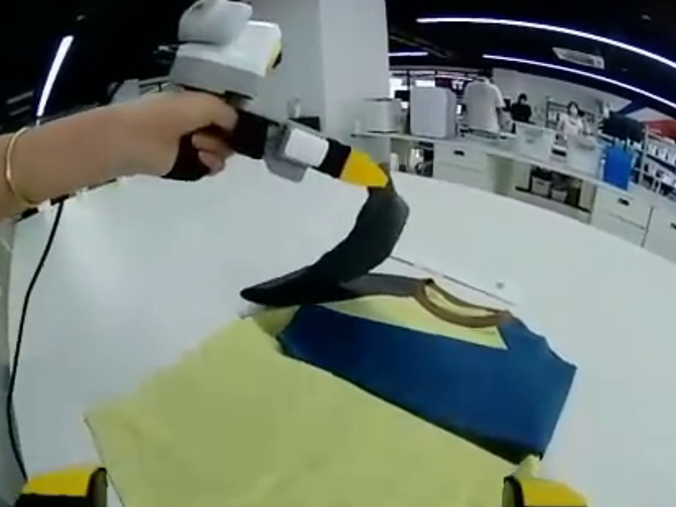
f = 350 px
I need the depth offset of the spot at pixel (433, 36) relative to the spot at pixel (159, 383), please.
[A] 509.1 centimeters [B] 1390.7 centimeters [C] 841.4 centimeters
[A]
I need to know which is nearer the camera, the spot at pixel (530, 397) or the spot at pixel (414, 228).
[A] the spot at pixel (530, 397) [B] the spot at pixel (414, 228)
[A]
Estimate the camera's range to the spot at pixel (228, 214).
[A] 10.1 centimeters [B] 80.7 centimeters [C] 20.2 centimeters [D] 40.3 centimeters
[B]
At what distance from the camera does the spot at pixel (54, 360) appear?
[A] 32.1 centimeters [B] 3.4 centimeters [C] 7.1 centimeters [D] 15.1 centimeters
[A]
